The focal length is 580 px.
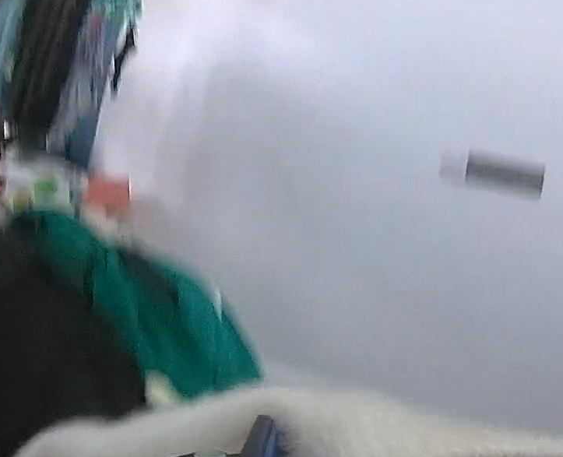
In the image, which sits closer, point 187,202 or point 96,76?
point 96,76

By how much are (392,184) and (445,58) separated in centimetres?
46.0

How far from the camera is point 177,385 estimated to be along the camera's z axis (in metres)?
0.596

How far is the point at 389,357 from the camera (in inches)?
71.21

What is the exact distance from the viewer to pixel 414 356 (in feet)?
5.839

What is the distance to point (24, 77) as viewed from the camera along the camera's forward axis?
5.379 feet

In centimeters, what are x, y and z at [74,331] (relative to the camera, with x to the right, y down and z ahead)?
(-20.8, 9.8, 54.7)

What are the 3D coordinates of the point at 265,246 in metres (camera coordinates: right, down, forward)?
(-0.054, 0.060, 1.980)

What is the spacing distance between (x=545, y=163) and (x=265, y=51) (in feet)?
3.392

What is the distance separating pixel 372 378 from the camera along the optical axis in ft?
5.973

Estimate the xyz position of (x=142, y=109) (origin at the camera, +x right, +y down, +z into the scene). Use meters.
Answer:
(-0.545, -0.473, 2.195)

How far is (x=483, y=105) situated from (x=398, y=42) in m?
0.359

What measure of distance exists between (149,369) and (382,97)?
4.857 ft

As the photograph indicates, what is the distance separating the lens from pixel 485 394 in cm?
169.1

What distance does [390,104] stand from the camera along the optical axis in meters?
1.857

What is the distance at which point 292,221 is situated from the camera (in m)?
1.952

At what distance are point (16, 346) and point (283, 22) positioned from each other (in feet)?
5.728

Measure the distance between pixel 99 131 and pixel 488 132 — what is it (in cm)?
149.1

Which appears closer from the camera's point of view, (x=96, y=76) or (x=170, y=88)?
(x=96, y=76)

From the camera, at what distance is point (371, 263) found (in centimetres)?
185.0
